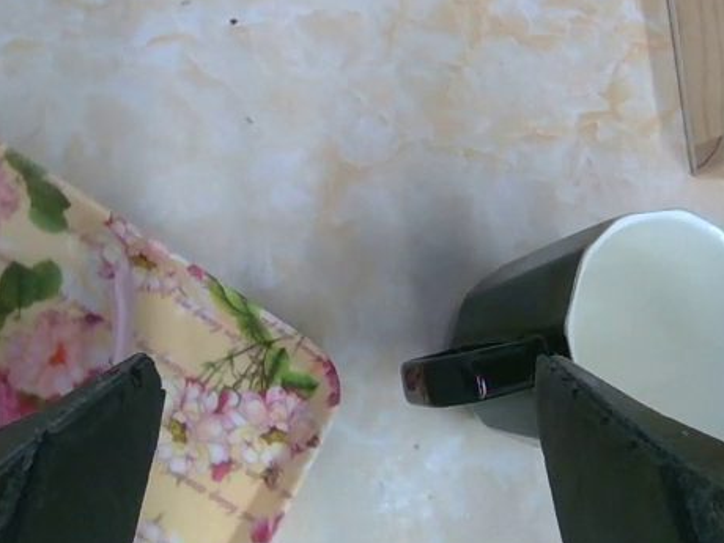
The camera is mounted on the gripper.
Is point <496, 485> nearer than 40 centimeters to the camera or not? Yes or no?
Yes

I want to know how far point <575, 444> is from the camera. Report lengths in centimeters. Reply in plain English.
Maybe 12.3 centimeters.

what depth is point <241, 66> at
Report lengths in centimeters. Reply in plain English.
Roughly 30.0 centimeters.

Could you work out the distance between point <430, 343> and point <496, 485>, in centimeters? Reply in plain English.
Estimated: 7.1 centimeters.

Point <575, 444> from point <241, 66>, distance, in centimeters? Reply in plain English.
It comes to 23.3 centimeters.

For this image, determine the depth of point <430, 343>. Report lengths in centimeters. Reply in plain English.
Roughly 30.8 centimeters.

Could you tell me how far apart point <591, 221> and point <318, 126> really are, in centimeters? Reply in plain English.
Looks like 14.9 centimeters.

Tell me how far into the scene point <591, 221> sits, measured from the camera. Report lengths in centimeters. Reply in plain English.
It's about 35.1 centimeters away.

